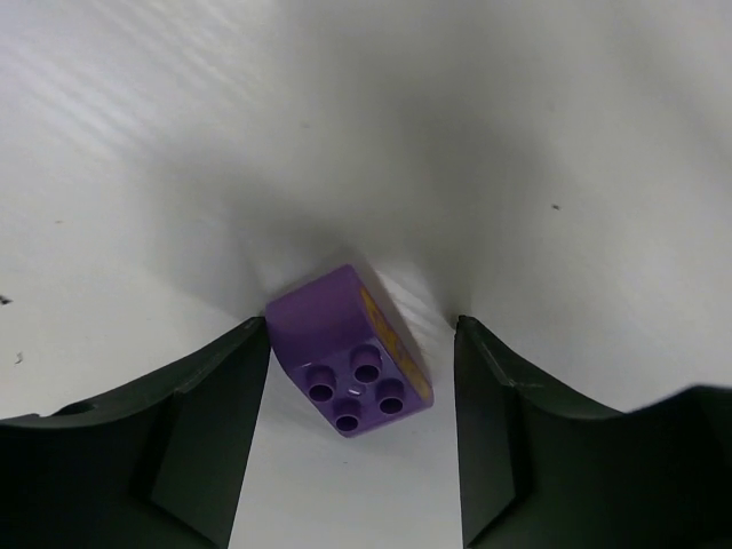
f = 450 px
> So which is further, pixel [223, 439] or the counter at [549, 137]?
counter at [549, 137]
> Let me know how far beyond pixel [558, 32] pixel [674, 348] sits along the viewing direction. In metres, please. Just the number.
0.055
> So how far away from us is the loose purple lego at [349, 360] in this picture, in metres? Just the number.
0.135
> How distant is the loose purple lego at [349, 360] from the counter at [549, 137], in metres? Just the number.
0.084
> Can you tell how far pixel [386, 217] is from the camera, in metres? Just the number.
0.132
